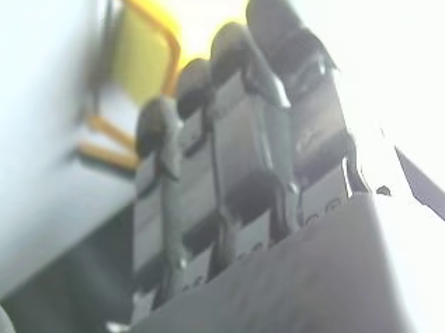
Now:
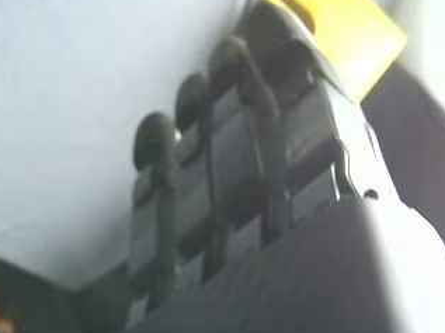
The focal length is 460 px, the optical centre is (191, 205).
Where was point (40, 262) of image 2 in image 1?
out of view
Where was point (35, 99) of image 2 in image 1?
out of view
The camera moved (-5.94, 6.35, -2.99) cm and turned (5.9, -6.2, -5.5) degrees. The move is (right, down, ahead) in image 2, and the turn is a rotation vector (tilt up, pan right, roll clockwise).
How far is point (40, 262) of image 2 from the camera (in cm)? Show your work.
Same point in image 1: out of view, so can't triangulate
Estimated depth ≈ 60.4 cm
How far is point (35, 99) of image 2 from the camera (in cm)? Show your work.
Same point in image 1: out of view, so can't triangulate
Estimated depth ≈ 35.3 cm
